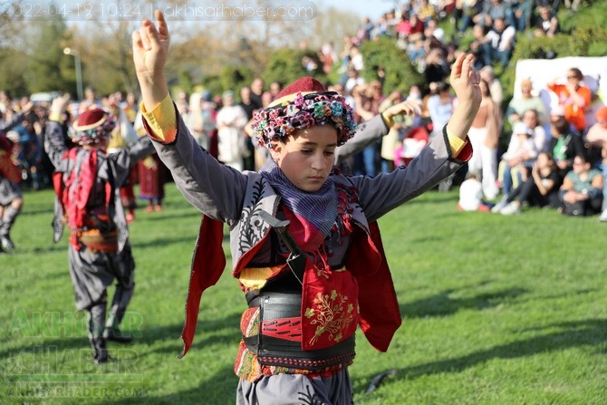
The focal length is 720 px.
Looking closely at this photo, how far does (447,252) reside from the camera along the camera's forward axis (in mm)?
8773

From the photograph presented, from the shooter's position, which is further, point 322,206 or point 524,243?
point 524,243

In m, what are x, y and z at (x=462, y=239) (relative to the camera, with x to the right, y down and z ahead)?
(2.08, 0.49, 9.42)

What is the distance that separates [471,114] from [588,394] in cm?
256

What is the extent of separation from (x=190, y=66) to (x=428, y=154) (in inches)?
2341

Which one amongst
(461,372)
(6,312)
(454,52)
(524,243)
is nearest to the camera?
(461,372)

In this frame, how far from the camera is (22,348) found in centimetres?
594

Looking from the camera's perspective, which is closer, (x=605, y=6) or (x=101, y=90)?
(x=605, y=6)

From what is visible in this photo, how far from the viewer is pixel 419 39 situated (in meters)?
20.4

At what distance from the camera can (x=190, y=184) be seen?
2582mm

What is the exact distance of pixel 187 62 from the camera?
48.5 m

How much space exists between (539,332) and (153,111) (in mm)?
4361

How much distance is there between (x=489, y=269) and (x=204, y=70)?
56173mm

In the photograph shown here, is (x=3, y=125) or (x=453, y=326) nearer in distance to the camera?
(x=453, y=326)

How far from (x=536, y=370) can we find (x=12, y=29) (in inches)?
1179

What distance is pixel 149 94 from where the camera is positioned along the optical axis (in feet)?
7.75

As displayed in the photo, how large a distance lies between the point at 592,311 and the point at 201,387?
3429mm

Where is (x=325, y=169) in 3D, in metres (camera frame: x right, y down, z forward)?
(0.09, -0.13, 2.81)

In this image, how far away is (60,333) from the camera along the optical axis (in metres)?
6.35

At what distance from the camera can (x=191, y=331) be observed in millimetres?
3010

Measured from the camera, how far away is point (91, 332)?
565 cm

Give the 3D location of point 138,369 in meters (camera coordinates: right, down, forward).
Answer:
(-1.27, 1.28, 5.53)

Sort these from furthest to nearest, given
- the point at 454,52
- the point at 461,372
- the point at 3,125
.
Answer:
the point at 454,52 → the point at 3,125 → the point at 461,372
